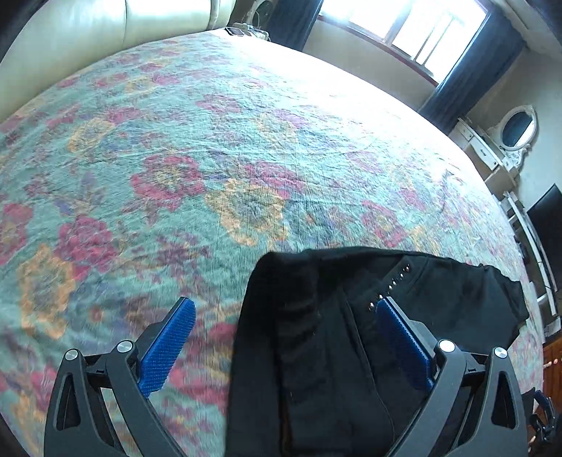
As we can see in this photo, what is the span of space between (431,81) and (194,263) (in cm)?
342.9

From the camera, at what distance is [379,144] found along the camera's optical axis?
42.4 centimetres

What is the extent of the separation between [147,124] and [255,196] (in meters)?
0.184

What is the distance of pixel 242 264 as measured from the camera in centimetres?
17.0

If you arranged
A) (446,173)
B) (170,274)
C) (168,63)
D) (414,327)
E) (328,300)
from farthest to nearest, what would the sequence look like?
(446,173), (168,63), (328,300), (170,274), (414,327)

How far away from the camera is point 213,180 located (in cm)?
21.0

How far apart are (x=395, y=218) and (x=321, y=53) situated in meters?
2.863

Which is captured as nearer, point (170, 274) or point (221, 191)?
point (170, 274)

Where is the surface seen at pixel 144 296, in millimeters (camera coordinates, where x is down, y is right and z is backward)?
(47, -95, -128)

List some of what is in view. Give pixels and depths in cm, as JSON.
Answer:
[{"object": "pants", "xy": [320, 357], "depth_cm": 13.7}]

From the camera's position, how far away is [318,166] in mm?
285

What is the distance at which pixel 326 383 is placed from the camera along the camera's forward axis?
12.4cm

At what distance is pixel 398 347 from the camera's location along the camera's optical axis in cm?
7.6

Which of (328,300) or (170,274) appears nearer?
(170,274)

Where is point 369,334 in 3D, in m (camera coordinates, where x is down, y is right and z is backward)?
(0.088, 0.075, -0.161)

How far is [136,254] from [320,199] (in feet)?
0.632

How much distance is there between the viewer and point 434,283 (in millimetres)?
219

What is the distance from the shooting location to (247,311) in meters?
0.146
